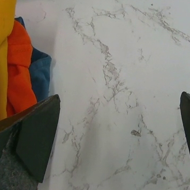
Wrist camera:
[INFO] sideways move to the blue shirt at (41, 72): 8.7 cm left
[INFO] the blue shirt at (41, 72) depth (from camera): 23.3 cm
